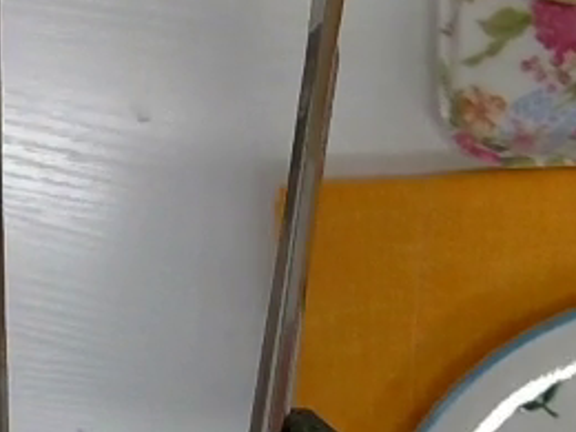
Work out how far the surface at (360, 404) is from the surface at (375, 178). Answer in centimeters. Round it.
8
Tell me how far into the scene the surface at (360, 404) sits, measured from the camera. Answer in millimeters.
301
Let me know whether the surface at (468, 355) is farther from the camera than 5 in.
yes
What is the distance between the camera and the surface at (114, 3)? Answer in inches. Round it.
11
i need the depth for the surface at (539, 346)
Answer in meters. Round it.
0.29
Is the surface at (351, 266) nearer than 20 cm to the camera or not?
no
